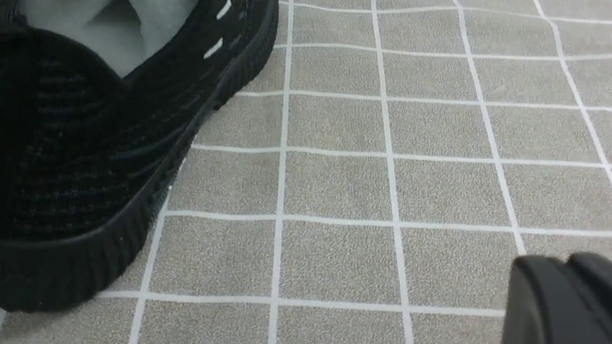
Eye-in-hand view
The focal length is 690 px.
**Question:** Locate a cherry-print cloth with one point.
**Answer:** I don't see any cherry-print cloth in this image.

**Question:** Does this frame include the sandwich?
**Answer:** no

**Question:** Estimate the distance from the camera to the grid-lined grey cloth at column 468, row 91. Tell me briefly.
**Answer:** I'd estimate 34.7 cm.

